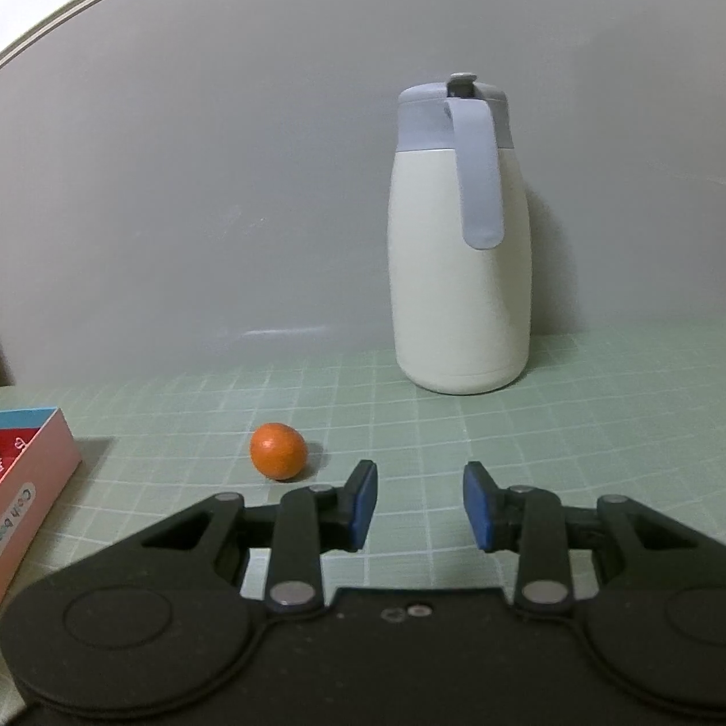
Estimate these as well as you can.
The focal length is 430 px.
Could you tell me the width of the white jug? About 118 mm.
